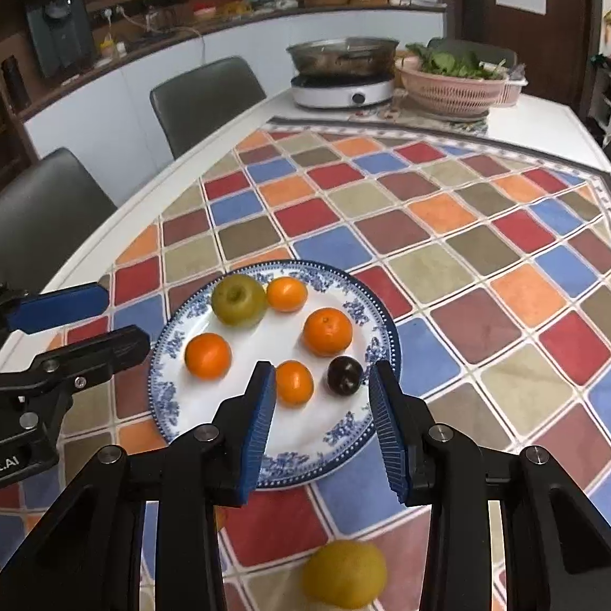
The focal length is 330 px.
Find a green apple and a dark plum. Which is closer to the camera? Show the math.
Green apple: pixel (238, 300), depth ≈ 27.0 cm
Dark plum: pixel (345, 375), depth ≈ 23.1 cm
Compare the depths: 23.1 < 27.0
Closer to the camera: dark plum
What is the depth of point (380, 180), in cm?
44.8
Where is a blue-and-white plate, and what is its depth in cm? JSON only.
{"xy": [350, 449], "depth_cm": 20.4}
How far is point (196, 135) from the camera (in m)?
0.775
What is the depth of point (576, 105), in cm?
141.1
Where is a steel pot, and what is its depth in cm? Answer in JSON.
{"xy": [343, 72], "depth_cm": 59.9}
